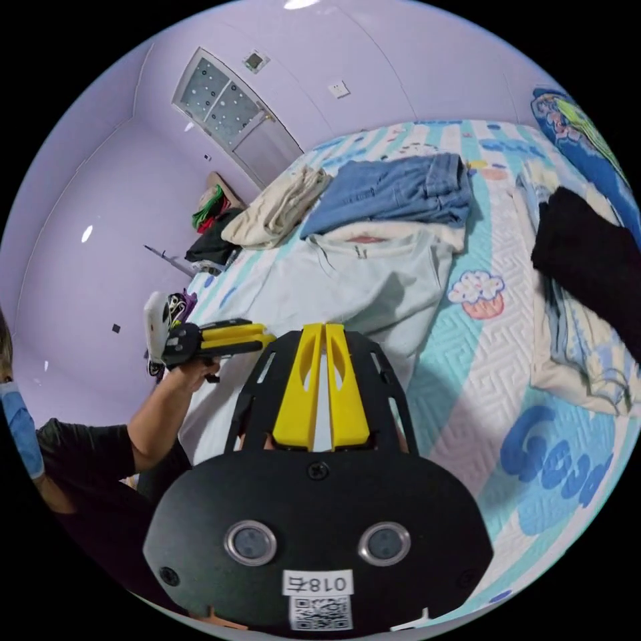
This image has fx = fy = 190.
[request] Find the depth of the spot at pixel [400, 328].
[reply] Around 15.9 centimetres
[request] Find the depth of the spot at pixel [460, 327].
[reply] Around 13.9 centimetres
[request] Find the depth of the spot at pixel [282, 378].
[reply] Around 8.0 centimetres
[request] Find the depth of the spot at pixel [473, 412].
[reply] Around 11.7 centimetres
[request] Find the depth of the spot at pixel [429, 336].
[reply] Around 15.1 centimetres
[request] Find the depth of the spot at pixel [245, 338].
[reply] Around 20.6 centimetres
